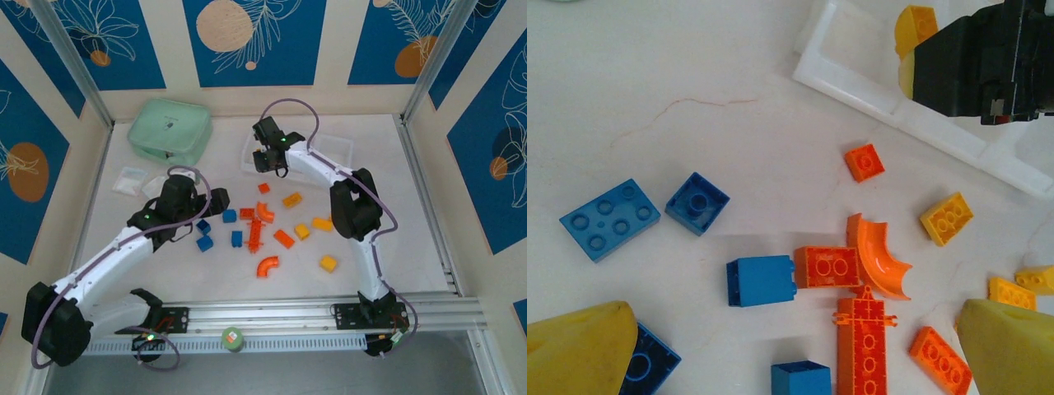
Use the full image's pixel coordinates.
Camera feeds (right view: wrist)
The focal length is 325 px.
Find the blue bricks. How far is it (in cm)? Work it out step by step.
Position in the image: (609, 217)
Edges: (596, 197), (626, 241)
Size in pixels = sqrt((626 - 596)**2 + (241 - 197)**2) = 53 px
Actual size ~ 3.2 cm
Distance = focal length * actual size / size in pixels = 325 * 3.2 / 53 = 19.6 cm
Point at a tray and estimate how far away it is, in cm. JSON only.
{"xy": [856, 86], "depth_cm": 31.3}
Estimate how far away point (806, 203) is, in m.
0.286
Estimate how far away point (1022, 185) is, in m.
0.394
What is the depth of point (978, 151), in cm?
36.1
